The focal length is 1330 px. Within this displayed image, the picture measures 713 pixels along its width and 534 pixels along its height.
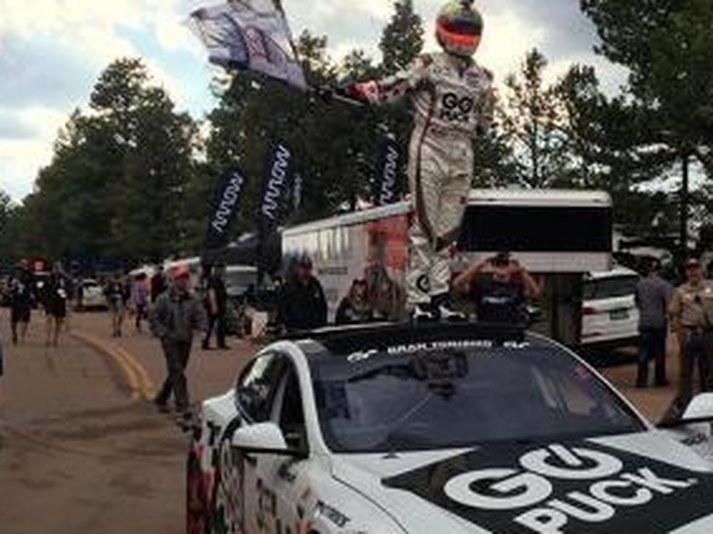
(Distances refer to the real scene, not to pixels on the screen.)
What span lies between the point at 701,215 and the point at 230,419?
35.5 meters

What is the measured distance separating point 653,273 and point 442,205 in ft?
29.7

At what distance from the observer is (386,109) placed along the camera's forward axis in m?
10.1

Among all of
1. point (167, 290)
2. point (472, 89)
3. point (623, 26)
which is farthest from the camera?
point (623, 26)

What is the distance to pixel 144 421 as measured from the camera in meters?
16.2

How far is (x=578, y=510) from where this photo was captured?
4.90 m

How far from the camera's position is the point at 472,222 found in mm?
21322

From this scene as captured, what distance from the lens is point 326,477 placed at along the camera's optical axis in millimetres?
5446

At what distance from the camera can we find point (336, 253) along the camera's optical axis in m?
31.3

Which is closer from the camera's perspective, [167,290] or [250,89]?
[167,290]

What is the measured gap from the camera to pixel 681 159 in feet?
127

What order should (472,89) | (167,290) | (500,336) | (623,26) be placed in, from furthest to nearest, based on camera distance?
(623,26), (167,290), (472,89), (500,336)

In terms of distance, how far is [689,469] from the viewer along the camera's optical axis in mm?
5373

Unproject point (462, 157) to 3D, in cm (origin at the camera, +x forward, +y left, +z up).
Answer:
(992, -79, 82)

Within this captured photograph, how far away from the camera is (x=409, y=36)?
6499 cm

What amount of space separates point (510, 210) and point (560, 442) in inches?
618

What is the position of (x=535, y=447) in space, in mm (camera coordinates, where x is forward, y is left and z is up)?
(5588, -753, -759)

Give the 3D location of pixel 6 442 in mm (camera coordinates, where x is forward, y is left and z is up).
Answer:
(14639, 3734, -1873)

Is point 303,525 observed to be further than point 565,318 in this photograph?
No

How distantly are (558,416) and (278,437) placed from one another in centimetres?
130

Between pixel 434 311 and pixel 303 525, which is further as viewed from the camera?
pixel 434 311

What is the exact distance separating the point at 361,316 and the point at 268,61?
19.1 ft

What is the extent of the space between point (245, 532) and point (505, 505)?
2.00 metres
